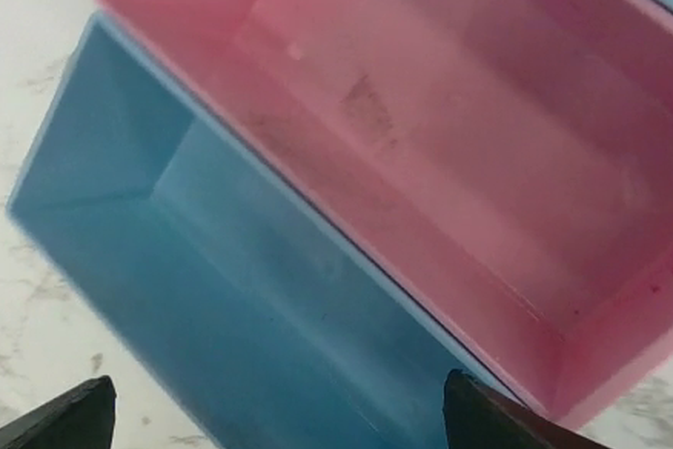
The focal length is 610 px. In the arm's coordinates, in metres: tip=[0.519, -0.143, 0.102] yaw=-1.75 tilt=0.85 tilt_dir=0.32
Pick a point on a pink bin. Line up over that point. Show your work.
Pink bin: pixel (526, 139)
Spot straight below the gripper: (383, 334)
Error right in the picture ≈ 0.046 m
Error up in the picture ≈ 0.064 m
Picture right, in the arm's axes = (cos(yaw), sin(yaw)) = (cos(-1.75), sin(-1.75)) = (-0.178, -0.984)
Picture up, in the arm's axes = (-sin(yaw), cos(yaw)) = (0.984, -0.178)
Move = error right · picture right + error up · picture up = 0.046 · (-0.178, -0.984) + 0.064 · (0.984, -0.178) = (0.055, -0.057) m
Target = tip + move = (0.519, -0.143) + (0.055, -0.057) = (0.574, -0.200) m
Distance to move = √(0.055² + (-0.057)²) = 0.079 m
Already lined up (within 0.02 m)? 0.079 ≥ 0.02, so no
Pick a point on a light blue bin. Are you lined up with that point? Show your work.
Light blue bin: pixel (311, 369)
Spot straight below the gripper: (383, 334)
Error right in the picture ≈ -0.026 m
Error up in the picture ≈ -0.015 m
Picture right, in the arm's axes = (cos(yaw), sin(yaw)) = (cos(-1.75), sin(-1.75)) = (-0.178, -0.984)
Picture up, in the arm's axes = (-sin(yaw), cos(yaw)) = (0.984, -0.178)
Move = error right · picture right + error up · picture up = -0.026 · (-0.178, -0.984) + (-0.015) · (0.984, -0.178) = (-0.010, 0.028) m
Target = tip + move = (0.519, -0.143) + (-0.010, 0.028) = (0.509, -0.115) m
Distance to move = √((-0.010)² + 0.028²) = 0.030 m
Lined up (within 0.02 m)? 0.030 ≥ 0.02, so no
